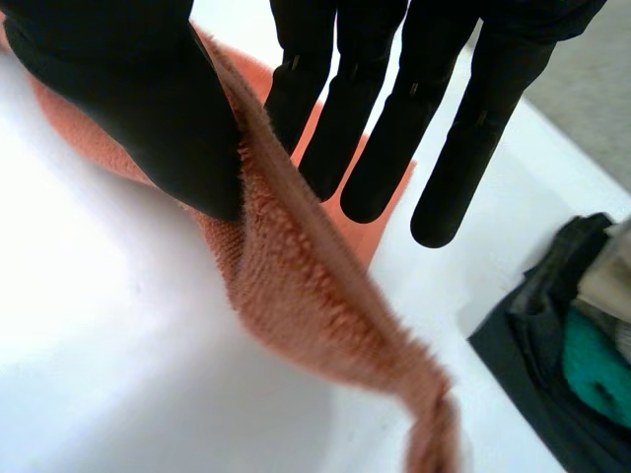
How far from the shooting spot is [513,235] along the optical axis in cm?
39.9

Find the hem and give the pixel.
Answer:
(333, 252)

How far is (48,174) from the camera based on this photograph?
0.773 ft

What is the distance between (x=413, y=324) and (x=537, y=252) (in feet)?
0.64

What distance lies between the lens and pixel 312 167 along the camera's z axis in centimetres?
14.3

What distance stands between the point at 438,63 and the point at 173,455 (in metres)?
0.21

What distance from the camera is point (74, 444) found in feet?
0.61

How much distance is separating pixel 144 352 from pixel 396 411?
0.523ft

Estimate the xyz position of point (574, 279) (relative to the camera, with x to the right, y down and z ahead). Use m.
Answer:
(0.218, 0.038, 0.320)

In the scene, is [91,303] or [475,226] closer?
[91,303]

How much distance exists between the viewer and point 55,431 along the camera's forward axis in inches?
7.30

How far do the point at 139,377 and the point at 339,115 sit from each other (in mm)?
172

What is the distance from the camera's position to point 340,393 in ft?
0.79

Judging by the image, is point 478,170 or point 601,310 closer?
point 478,170

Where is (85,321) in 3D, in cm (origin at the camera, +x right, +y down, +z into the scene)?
(-12.3, 4.8, 20.9)

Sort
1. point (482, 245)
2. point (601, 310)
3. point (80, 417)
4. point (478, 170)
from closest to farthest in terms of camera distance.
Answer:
point (478, 170) < point (80, 417) < point (601, 310) < point (482, 245)

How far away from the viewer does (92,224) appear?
23.2 centimetres

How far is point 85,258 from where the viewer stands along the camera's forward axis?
0.22 m
